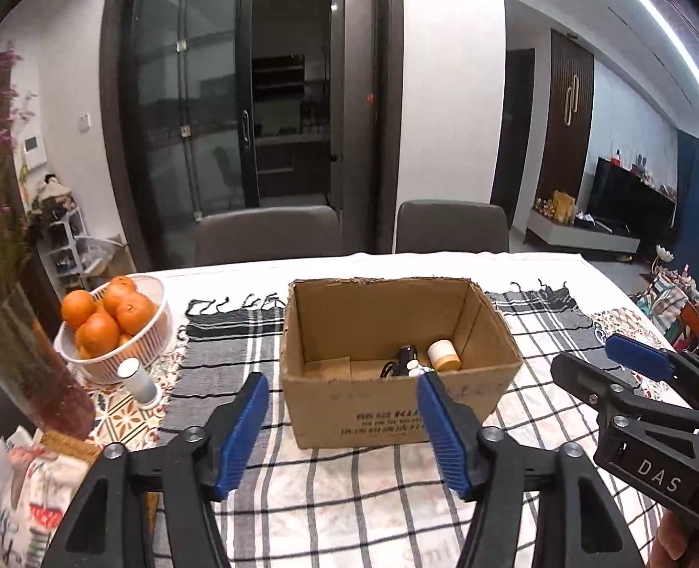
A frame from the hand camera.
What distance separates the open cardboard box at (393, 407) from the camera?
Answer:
25.9 cm.
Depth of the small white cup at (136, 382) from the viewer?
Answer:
31.1 cm.
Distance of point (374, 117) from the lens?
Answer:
142.6 cm.
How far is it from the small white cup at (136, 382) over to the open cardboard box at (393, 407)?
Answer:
34.2 cm.
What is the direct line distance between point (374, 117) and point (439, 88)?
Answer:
39.5 cm.
